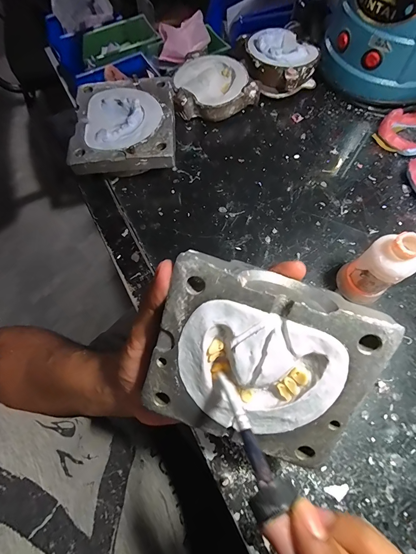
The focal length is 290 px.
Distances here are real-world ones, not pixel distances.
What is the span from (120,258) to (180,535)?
28.9 cm

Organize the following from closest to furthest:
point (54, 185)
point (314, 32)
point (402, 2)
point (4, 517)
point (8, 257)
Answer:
point (4, 517) < point (402, 2) < point (314, 32) < point (8, 257) < point (54, 185)

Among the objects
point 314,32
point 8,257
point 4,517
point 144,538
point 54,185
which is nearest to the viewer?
point 4,517

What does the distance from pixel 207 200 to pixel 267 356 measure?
8.66 inches

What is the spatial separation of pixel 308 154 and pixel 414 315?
0.215m

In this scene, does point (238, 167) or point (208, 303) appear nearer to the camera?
point (208, 303)

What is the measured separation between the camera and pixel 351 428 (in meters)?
0.241

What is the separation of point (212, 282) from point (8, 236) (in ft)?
4.753

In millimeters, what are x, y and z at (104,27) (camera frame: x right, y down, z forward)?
(-224, -540, 621)

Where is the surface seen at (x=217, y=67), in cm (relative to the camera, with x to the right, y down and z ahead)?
(1.3, -27.6, 37.9)

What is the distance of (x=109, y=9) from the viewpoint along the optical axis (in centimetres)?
60.9

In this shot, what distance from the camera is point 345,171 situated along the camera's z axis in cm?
34.3

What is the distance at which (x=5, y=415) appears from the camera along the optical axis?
21.3cm

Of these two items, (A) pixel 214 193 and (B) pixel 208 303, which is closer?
(B) pixel 208 303

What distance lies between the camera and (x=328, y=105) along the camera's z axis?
38.4 cm

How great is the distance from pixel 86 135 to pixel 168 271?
0.244 m

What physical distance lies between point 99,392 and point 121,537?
0.115 m

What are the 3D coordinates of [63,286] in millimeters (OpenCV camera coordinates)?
(-574, 39, 1144)

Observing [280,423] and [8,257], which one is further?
[8,257]

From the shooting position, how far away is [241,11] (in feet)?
1.955

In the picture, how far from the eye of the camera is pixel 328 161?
0.349 metres

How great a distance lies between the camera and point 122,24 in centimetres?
63.4

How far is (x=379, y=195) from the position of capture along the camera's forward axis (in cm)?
33.0
